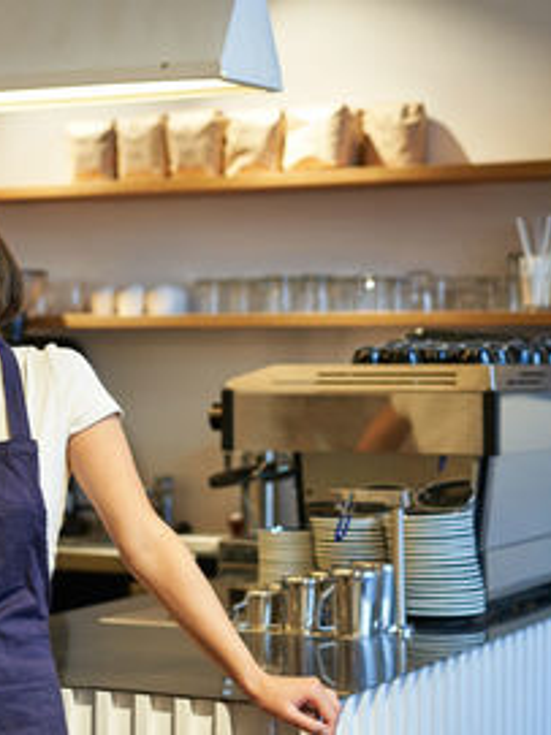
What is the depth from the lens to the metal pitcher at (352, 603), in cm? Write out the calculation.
Edge pixels: (354, 567), (355, 639)
Real size across the line of sight: about 10.9 cm
Size in pixels = sqrt((355 - 354)^2 + (639 - 567)^2) = 72 px
Focal length: about 1970 px
Distance = focal length * real size / size in pixels = 1970 * 10.9 / 72 = 298.2 cm
